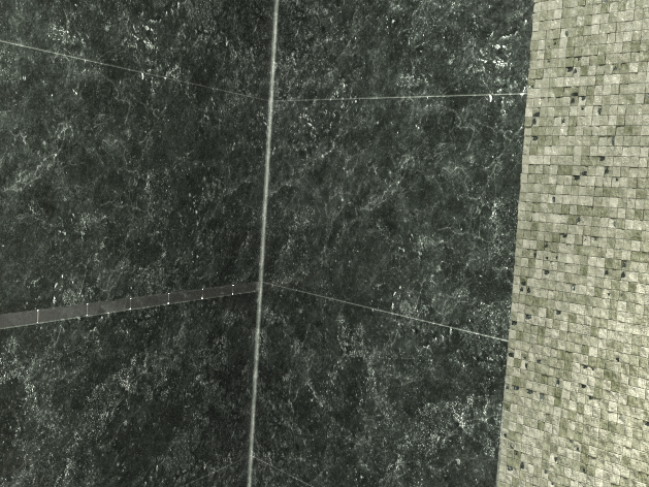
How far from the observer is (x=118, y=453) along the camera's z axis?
7.57ft

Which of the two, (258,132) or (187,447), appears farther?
(258,132)

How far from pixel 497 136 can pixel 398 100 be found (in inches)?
14.5

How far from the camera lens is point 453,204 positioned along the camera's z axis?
213cm

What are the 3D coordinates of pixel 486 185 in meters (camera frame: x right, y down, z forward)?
(0.37, -0.13, 2.04)

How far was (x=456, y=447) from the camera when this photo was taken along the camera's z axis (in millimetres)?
2111

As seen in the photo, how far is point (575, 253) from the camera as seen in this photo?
1827 mm

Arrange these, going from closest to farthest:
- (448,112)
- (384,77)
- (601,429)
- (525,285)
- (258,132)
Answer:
(601,429) → (525,285) → (448,112) → (384,77) → (258,132)

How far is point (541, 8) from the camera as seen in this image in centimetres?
192

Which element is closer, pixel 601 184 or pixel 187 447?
pixel 601 184

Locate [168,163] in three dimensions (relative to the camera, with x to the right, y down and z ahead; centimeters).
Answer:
(-39, -20, 238)

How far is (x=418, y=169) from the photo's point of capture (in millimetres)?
2236

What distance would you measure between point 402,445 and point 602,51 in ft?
3.57

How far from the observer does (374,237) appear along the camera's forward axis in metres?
2.38

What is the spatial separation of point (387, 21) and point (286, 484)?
4.49 feet

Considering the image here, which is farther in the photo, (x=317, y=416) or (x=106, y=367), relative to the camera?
(x=317, y=416)

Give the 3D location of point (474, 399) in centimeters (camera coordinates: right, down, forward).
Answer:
(35, 36, 207)

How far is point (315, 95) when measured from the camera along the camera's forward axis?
8.53 feet

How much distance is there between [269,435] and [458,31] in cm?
136

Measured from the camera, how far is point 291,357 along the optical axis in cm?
268

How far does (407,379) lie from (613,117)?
0.87 metres

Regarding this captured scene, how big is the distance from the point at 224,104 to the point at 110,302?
67 centimetres

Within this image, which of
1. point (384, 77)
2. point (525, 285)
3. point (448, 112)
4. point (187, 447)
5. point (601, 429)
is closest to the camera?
point (601, 429)
